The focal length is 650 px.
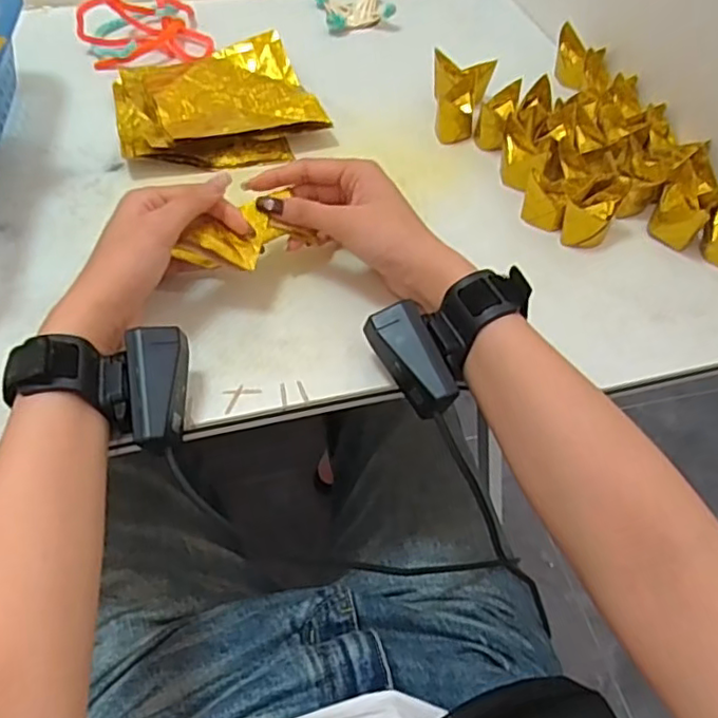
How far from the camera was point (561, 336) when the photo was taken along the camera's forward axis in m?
0.462

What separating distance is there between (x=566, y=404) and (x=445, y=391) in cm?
7.2

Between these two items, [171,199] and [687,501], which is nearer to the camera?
[687,501]

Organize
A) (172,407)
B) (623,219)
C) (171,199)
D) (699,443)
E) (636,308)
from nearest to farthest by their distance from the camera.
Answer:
(172,407)
(171,199)
(636,308)
(623,219)
(699,443)

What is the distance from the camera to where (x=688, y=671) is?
265 millimetres

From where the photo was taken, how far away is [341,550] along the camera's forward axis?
1.967ft

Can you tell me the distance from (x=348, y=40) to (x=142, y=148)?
0.964 ft

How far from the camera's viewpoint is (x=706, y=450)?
134.2 centimetres

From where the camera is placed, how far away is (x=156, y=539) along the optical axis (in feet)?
1.821

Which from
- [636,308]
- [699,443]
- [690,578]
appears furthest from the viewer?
[699,443]

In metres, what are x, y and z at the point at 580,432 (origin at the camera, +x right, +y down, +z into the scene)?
(0.112, 0.037, 0.333)

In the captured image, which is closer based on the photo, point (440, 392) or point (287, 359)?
point (440, 392)

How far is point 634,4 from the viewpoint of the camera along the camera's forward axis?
63.8 cm

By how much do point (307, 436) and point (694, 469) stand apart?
2.664 ft

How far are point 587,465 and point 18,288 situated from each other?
388 millimetres

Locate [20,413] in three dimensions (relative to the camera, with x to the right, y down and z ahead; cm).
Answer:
(-17.1, 2.7, 33.1)

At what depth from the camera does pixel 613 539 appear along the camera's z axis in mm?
308

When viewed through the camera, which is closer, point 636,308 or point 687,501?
point 687,501

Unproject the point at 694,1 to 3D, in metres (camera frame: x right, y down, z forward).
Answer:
(0.289, -0.308, 0.564)

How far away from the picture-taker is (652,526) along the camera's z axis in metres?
0.300

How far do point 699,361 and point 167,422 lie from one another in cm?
35.1

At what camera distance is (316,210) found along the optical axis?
1.437 ft

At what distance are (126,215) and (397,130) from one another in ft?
0.962
